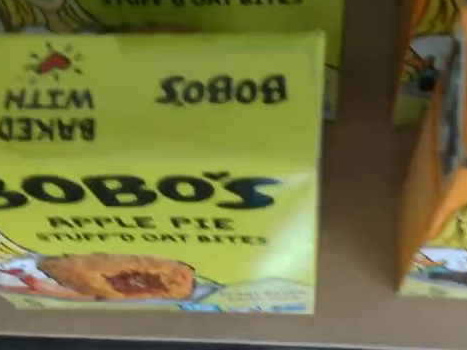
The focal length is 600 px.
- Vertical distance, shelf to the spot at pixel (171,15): 0.09 m.
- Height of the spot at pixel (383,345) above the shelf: 0.00 m.
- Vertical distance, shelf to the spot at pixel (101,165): 0.15 m.
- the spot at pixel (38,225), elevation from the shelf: 0.11 m.
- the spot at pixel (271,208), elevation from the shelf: 0.12 m.
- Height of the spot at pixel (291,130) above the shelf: 0.15 m.
